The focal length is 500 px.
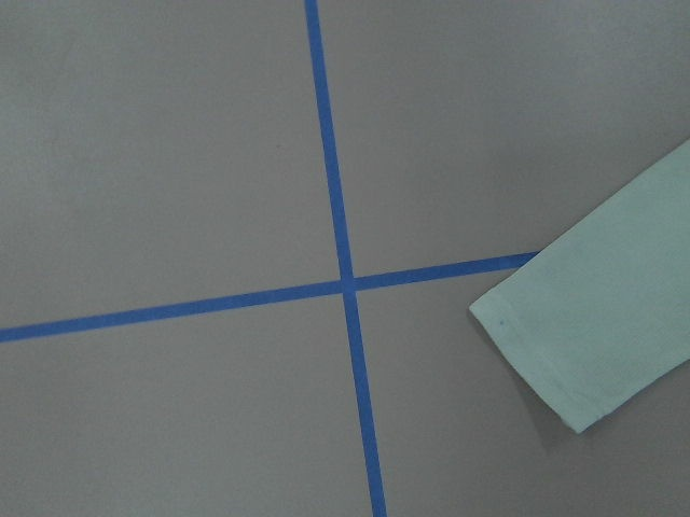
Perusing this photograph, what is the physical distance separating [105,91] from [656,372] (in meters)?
0.469

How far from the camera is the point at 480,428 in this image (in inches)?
14.46

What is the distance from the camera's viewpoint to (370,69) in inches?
15.37

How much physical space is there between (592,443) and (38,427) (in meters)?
0.410

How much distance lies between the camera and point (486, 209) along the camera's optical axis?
380 mm

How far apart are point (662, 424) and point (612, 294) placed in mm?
100

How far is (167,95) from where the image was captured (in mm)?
392

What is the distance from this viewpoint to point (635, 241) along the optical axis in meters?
0.374

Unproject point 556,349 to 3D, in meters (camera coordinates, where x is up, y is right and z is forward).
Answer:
(-0.065, 0.155, 0.368)

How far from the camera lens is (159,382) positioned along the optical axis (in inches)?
14.72

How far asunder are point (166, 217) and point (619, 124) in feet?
1.160

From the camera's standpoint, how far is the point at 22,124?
0.392 m

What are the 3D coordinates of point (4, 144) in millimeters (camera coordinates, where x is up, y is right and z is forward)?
(91, -267, 391)

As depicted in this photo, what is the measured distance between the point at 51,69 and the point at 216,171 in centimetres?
15.7

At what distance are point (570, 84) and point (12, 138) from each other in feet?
1.432

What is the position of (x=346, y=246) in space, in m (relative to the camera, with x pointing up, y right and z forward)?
(0.012, 0.001, 0.380)

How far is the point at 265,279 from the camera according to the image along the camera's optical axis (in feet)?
1.242

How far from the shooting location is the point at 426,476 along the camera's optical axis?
14.36 inches
